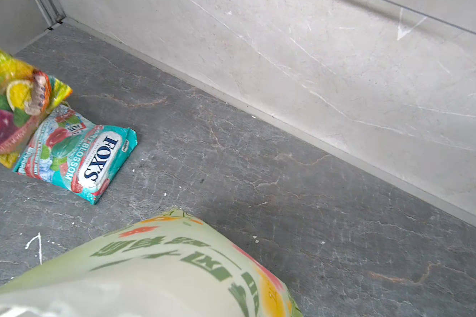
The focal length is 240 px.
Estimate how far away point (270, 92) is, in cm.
45.9
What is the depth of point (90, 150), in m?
0.38
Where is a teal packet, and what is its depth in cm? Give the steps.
Location: (74, 155)
Edge pixels: (62, 186), (89, 121)
Span in pixels = √((89 − 62)² + (186 − 121)²) = 70 px
Real span ≈ 11.5 cm
Distance = focal length × real span / span in pixels = 240 × 11.5 / 70 = 39.4 cm
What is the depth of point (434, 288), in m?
0.36
